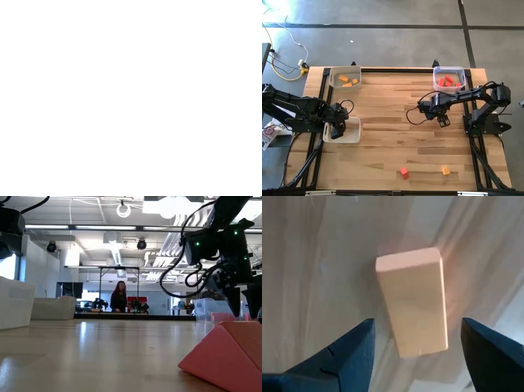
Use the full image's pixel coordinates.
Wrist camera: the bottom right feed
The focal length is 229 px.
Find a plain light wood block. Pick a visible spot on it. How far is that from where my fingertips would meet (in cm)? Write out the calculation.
Where the fingertips would meet: at (421, 327), depth ≈ 10.9 cm
Plain light wood block: at (412, 302), depth ≈ 11.4 cm
Ahead = object depth - fingertip depth = 11.4 - 10.9 = 0.5 cm
Right of the fingertips ≈ -0.4 cm
Down from the fingertips ≈ -1.2 cm
Total distance = √(ahead² + right² + down²) = √(0.5² + (-0.4)² + (-1.2)²) = 1.4 cm
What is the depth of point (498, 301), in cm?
13.9
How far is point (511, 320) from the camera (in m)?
0.149
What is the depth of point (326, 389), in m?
0.052
